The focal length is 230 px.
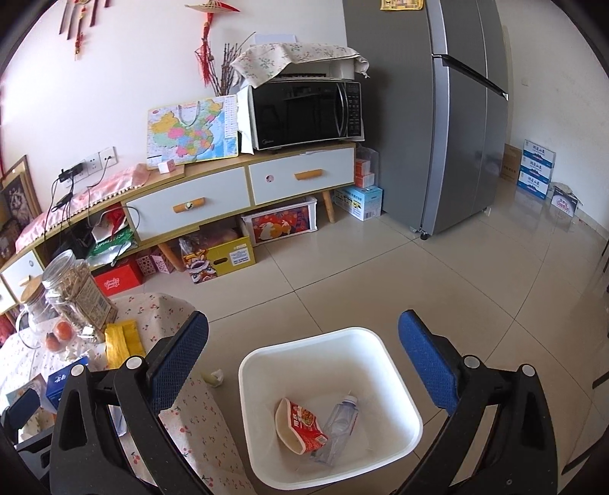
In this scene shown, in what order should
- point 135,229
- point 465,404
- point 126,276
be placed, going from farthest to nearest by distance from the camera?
point 126,276 → point 135,229 → point 465,404

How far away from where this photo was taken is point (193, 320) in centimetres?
9.1

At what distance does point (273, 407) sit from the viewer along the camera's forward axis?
15.70 inches

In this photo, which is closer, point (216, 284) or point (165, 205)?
point (165, 205)

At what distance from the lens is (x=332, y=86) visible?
0.742m

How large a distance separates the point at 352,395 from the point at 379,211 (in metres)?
0.967

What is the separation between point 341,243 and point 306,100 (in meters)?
0.616

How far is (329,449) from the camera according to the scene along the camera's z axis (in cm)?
35.3

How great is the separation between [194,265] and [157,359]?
33.29 inches

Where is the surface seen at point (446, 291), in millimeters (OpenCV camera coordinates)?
(519, 159, 740)

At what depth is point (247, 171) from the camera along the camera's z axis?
2.714 ft

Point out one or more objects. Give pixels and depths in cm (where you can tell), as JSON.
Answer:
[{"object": "low cabinet", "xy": [213, 194], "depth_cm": 81.2}, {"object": "microwave", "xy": [305, 110], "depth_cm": 75.9}, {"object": "red noodle cup", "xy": [301, 423], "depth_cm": 38.9}, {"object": "clear bottle", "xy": [341, 427]}, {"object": "white bin", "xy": [316, 339], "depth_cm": 35.3}, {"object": "grey fridge", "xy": [449, 114], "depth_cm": 64.7}]

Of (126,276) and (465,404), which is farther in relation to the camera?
(126,276)

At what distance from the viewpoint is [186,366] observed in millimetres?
79

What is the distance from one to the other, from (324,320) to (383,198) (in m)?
0.758

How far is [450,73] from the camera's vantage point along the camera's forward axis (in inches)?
21.78

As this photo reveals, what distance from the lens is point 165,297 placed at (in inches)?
15.67

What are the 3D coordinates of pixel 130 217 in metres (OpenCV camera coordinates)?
(-0.642, -0.115, 0.685)
